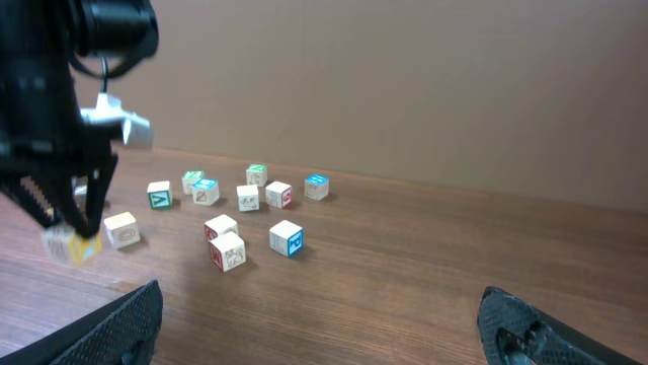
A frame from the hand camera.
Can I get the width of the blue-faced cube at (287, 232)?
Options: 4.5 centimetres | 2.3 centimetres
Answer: 4.5 centimetres
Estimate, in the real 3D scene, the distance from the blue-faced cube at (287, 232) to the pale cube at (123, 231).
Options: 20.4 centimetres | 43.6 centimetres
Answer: 20.4 centimetres
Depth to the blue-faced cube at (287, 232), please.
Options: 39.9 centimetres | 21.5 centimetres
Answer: 39.9 centimetres
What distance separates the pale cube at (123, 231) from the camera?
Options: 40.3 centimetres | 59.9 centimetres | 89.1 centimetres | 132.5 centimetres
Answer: 40.3 centimetres
